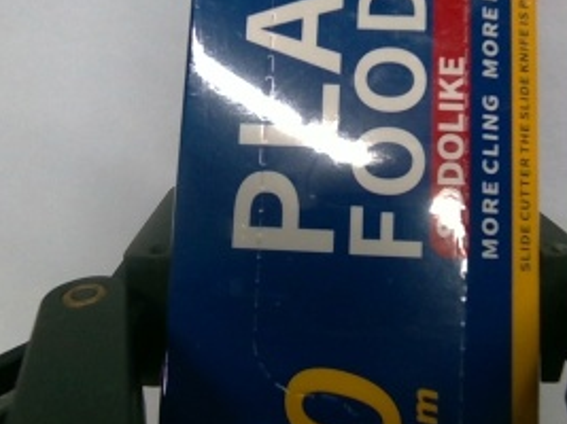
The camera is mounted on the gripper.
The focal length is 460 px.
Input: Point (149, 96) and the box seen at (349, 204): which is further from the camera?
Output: point (149, 96)
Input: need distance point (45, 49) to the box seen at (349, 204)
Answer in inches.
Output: about 4.4 in
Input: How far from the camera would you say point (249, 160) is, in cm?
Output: about 6.1 cm
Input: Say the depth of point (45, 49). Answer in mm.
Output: about 129 mm
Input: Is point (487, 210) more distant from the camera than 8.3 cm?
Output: nope
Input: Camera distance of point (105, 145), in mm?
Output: about 125 mm
